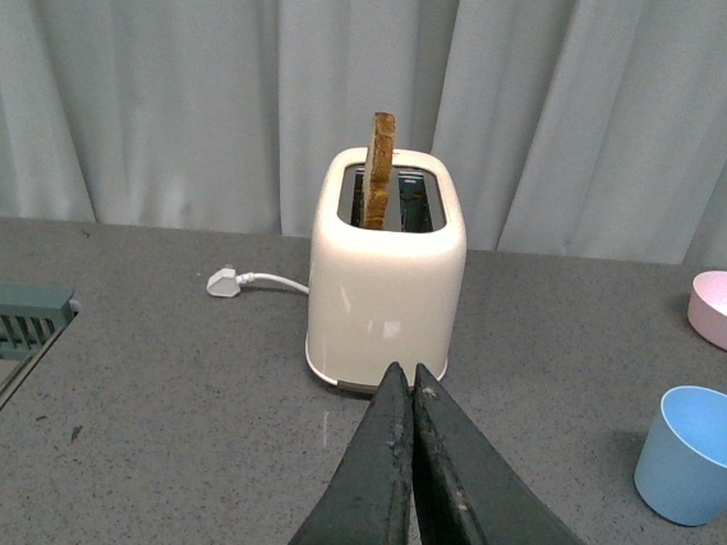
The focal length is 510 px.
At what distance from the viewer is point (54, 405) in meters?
0.435

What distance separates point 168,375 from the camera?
0.475 m

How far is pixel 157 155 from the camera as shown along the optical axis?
67.7cm

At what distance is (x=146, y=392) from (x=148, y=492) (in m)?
0.107

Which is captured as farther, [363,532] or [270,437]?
[270,437]

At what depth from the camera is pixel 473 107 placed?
60.0 cm

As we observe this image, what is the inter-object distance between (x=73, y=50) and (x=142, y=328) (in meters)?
0.354

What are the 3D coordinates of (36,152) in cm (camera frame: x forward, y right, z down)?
(66.4, -43.2, -15.9)

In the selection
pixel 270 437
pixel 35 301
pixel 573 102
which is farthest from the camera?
pixel 573 102

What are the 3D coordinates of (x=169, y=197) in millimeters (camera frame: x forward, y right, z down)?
(708, -271, -105)

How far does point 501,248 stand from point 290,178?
0.995 feet

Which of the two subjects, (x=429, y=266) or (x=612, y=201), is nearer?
(x=429, y=266)

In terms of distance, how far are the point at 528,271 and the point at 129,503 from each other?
0.535 m

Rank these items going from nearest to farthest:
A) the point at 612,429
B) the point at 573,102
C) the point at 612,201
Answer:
1. the point at 612,429
2. the point at 573,102
3. the point at 612,201

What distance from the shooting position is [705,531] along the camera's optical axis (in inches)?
14.92

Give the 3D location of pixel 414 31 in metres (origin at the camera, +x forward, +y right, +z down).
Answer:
(0.571, 0.056, -0.267)

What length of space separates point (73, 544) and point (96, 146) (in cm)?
51.6

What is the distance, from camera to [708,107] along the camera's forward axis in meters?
0.605

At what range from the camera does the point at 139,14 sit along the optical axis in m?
0.584

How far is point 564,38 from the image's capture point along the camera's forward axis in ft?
1.841

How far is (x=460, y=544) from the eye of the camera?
0.065 m

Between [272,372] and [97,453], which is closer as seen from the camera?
[97,453]

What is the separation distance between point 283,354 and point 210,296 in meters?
0.135
